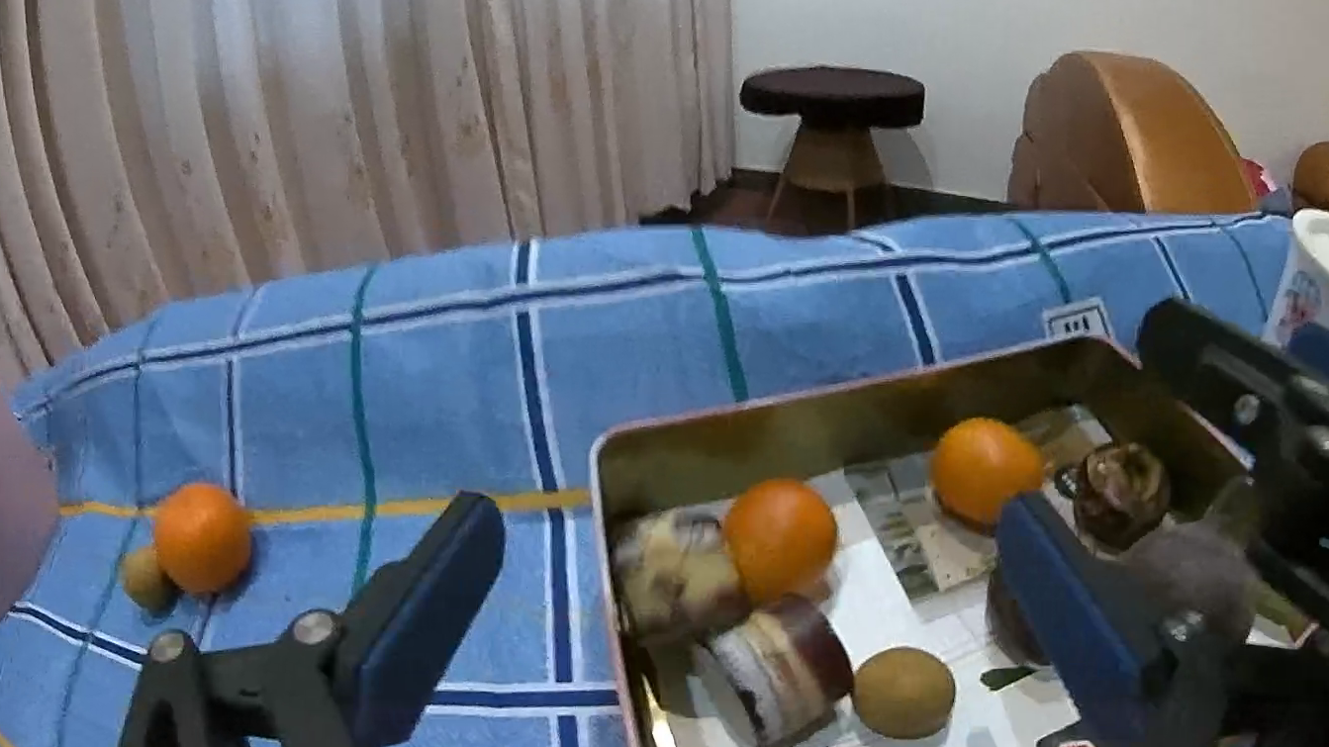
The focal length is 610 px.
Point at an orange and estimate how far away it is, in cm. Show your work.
Location: (778, 531)
Edges: (730, 556), (834, 517)
Size in the image = sqrt((834 - 730)**2 + (556 - 517)**2) = 111 px
Physical size ~ 3.2 cm
Distance from the camera = focal length * physical size / size in the image = 610 * 3.2 / 111 = 17.6 cm
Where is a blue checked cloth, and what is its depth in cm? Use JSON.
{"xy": [388, 389], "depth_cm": 21.5}
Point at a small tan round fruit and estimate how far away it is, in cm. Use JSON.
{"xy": [904, 692], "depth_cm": 12.9}
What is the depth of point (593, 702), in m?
0.148
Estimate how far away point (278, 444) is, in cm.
20.2
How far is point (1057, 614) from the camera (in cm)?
8.2
